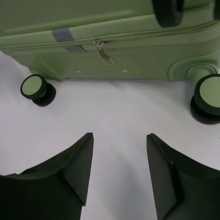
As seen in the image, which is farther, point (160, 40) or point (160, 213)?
point (160, 40)

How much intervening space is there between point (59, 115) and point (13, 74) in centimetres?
23.9

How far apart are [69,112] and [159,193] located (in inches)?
11.20

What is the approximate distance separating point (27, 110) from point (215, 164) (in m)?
0.38

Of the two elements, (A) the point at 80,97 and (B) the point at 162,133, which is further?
(A) the point at 80,97

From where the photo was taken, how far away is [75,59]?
301 millimetres

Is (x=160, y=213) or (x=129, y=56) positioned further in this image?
(x=129, y=56)

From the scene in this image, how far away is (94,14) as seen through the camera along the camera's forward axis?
205mm

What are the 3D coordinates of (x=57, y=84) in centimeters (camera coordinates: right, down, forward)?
(-11.7, -5.7, 41.6)

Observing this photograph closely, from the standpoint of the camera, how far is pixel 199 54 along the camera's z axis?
0.21m

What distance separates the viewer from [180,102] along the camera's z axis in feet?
0.92

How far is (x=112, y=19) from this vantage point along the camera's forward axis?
20.2 cm

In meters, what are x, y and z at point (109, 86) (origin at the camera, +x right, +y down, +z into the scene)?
(-0.001, -0.044, 0.353)

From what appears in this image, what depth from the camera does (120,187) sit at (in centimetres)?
25.5

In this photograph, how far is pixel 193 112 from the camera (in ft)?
0.83

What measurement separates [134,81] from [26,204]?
30.0cm

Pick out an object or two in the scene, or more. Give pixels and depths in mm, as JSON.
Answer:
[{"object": "wheel", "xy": [215, 94], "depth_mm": 214}]

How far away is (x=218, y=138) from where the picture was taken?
235 millimetres
